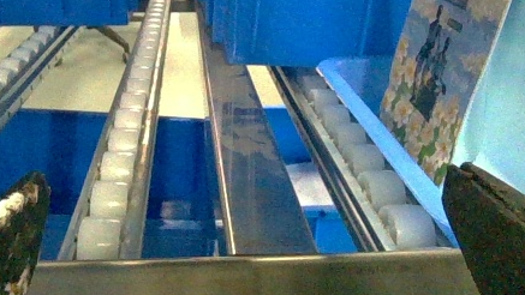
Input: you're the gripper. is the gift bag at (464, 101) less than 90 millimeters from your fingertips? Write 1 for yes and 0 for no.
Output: 0
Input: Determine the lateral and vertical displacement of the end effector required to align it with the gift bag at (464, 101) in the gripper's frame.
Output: right: 130 millimeters, then down: 73 millimeters
